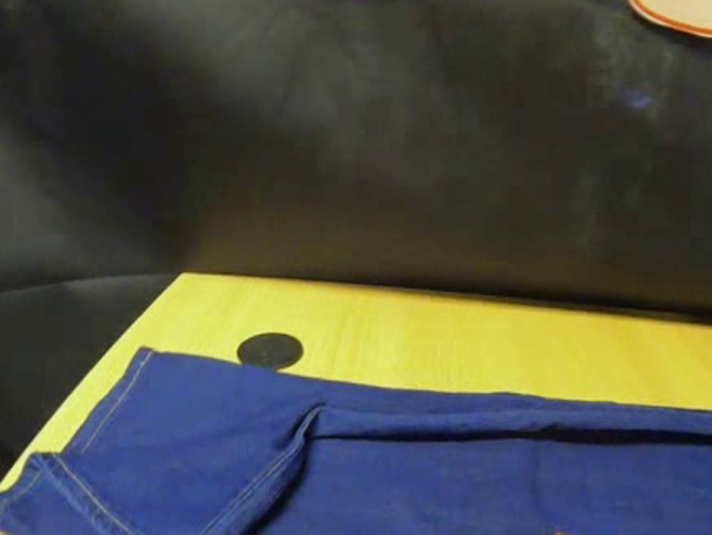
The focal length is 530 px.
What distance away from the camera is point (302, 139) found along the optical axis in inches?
16.72

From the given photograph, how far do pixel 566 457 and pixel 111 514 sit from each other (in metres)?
0.26

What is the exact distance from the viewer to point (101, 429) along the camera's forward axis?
0.916ft

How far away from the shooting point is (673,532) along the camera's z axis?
205 mm

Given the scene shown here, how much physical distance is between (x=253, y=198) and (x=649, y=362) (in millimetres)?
384

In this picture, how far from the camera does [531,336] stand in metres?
0.41

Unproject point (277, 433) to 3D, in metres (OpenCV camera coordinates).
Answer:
(-0.045, 0.102, 0.269)

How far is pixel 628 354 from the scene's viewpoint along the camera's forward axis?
0.39 meters

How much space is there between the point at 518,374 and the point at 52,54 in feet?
1.74

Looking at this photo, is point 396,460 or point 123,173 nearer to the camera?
point 396,460

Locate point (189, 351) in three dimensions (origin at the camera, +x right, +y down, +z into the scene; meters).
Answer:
(-0.130, 0.071, 0.382)

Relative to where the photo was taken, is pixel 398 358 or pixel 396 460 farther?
pixel 398 358

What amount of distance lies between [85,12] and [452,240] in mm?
426

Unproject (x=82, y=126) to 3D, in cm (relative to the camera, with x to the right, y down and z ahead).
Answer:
(-26.1, -16.0, 42.8)

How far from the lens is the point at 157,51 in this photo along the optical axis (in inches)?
15.53

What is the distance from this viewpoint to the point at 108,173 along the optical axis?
45.0 cm

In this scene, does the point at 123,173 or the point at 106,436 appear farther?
the point at 123,173

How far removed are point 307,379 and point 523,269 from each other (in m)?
0.24

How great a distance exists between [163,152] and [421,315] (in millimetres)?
287

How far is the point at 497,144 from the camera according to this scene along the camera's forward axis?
405mm

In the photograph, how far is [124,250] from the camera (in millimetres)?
484
